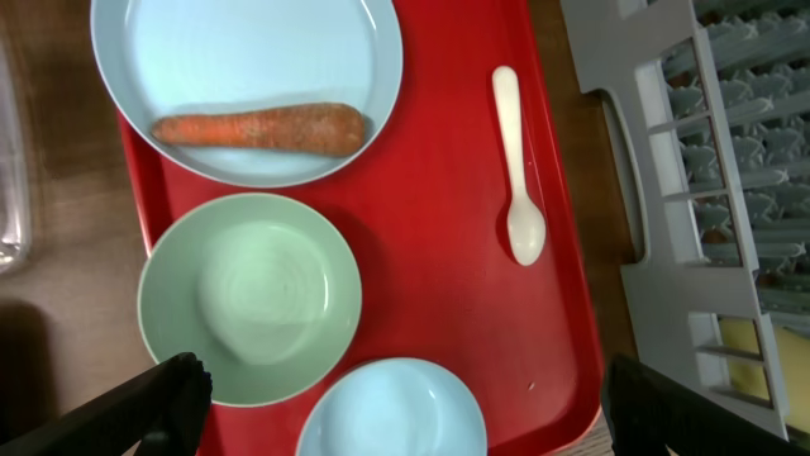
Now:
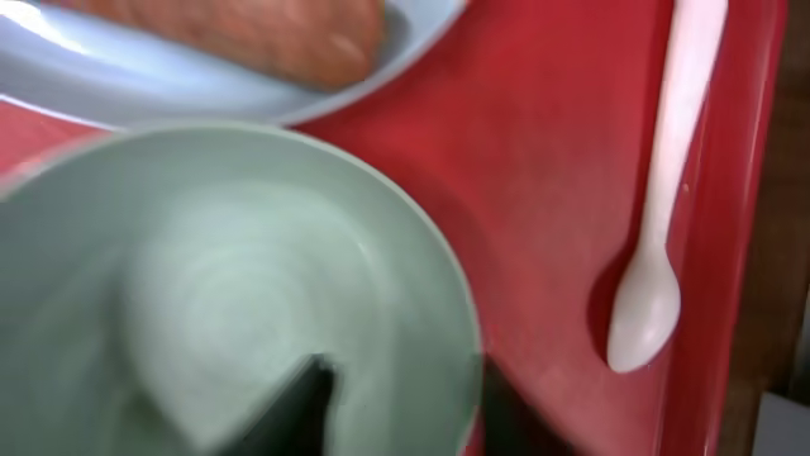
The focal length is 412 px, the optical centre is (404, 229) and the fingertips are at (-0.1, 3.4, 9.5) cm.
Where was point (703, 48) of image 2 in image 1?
[510, 97]
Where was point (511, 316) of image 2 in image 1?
[458, 247]
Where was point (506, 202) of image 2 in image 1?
[439, 192]
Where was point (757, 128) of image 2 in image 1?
[550, 129]
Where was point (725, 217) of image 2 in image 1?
[550, 173]
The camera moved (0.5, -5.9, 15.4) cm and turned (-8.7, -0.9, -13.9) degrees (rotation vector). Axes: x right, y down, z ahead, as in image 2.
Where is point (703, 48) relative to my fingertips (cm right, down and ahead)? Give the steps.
In image 1: (510, 97)
Lens distortion: small
Corrected for the turn = (510, 97) rotated by (8.7, 0.9, 13.9) degrees = (562, 57)
Disparity in x = 562 - 703 = -141 px
Pixels from centre = 562 - 404 = 158 px
Depth = (focal length × move right - pixels from centre × move ahead) / disparity = (412 × 0.5 - 158 × 15.4) / (-141) = (206 - 2433.2) / (-141) = -2227.2 / (-141) = 15.8 cm
Right of the camera = (x - centre x) × depth / focal length = (703 - 404) × 15.8 / 412 = 11.5 cm
Down from the camera = (y - centre y) × depth / focal length = (48 - 229) × 15.8 / 412 = -6.9 cm
From the fingertips = (right, down, depth) - fingertips = (11.5, -6.9, 15.8) - (-0.1, 3.4, 9.5) = (11.6, -10.3, 6.3) cm
Would closing now pinch that exact spot? no
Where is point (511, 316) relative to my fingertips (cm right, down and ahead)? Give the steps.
In image 1: (458, 247)
Lens distortion: small
Corrected for the turn = (458, 247) rotated by (8.7, 0.9, 13.9) degrees = (466, 198)
Disparity in y = 198 - 316 = -118 px
Pixels from centre = 198 - 229 = -31 px
Depth = (focal length × move down - pixels from centre × move ahead) / disparity = (412 × (-5.9) - (-31) × 15.4) / (-118) = (-2430.8 - (-477.4)) / (-118) = -1953.4 / (-118) = 16.6 cm
Right of the camera = (x - centre x) × depth / focal length = (511 - 404) × 16.6 / 412 = 4.3 cm
Down from the camera = (y - centre y) × depth / focal length = (316 - 229) × 16.6 / 412 = 3.5 cm
From the fingertips = (right, down, depth) - fingertips = (4.3, 3.5, 16.6) - (-0.1, 3.4, 9.5) = (4.4, 0.1, 7.1) cm
Would closing now pinch that exact spot? no
